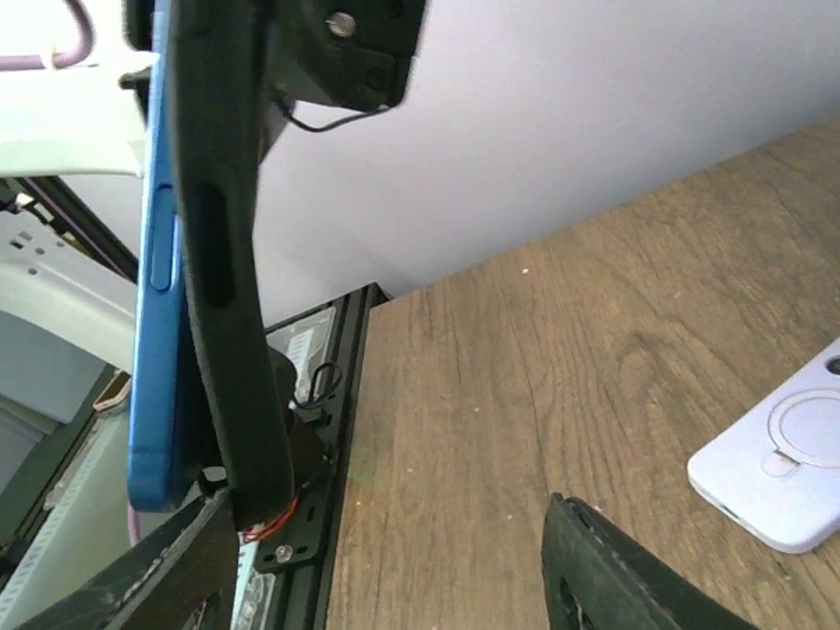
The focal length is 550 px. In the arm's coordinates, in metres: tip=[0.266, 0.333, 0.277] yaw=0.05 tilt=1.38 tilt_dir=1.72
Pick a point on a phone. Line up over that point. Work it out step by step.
Phone: pixel (771, 473)
Spot straight below the gripper: below the image
Offset right in the image ≈ 0.116 m
Offset up in the image ≈ 0.147 m
Image right, in the arm's axes = (cos(yaw), sin(yaw)) = (cos(0.05), sin(0.05)) = (0.999, 0.050)
Image up, in the arm's axes = (-sin(yaw), cos(yaw)) = (-0.050, 0.999)
Move = offset right × image right + offset up × image up = 0.116 × (0.999, 0.050) + 0.147 × (-0.050, 0.999) = (0.109, 0.153) m
New position = tip + move = (0.266, 0.333) + (0.109, 0.153) = (0.375, 0.486) m
Distance to move = √(0.109² + 0.153²) = 0.188 m
Already lined up (within 0.02 m)? 0.188 ≥ 0.02, so no
